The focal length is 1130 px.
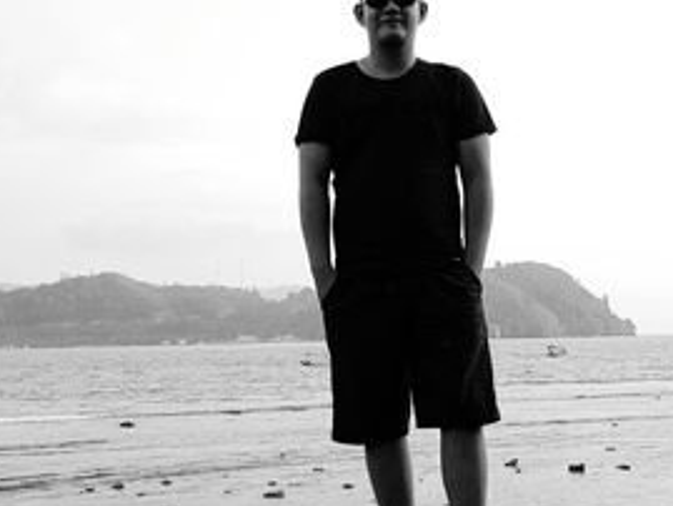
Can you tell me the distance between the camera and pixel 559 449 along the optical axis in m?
35.6

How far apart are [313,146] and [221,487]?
23632 mm

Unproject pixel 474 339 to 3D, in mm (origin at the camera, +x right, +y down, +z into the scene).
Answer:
(516, 323, 4216)

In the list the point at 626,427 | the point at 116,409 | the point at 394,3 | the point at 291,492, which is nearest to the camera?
the point at 394,3

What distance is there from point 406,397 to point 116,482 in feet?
84.8

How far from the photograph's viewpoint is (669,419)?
48.9 meters

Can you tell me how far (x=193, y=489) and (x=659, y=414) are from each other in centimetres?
3132

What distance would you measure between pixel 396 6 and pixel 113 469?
2983cm

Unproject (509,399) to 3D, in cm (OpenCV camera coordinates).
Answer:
(1024, 866, 6663)

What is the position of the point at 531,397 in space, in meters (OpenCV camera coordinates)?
(12.01, 8.84, 69.06)

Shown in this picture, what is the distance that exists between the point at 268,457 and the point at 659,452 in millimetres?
11921

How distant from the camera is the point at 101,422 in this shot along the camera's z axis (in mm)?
54938

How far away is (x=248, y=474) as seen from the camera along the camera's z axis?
98.9 feet

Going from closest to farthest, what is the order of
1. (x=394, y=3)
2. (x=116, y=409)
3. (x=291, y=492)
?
1. (x=394, y=3)
2. (x=291, y=492)
3. (x=116, y=409)

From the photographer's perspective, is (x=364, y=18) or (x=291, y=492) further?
(x=291, y=492)

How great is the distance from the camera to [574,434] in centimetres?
4142

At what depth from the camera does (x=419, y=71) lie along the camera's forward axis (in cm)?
440

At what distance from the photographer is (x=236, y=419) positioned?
54.4m

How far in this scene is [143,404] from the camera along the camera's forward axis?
231 feet

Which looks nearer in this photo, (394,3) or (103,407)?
(394,3)

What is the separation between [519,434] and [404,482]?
3865 centimetres

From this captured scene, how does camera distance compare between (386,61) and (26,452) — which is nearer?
(386,61)

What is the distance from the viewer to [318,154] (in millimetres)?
4407
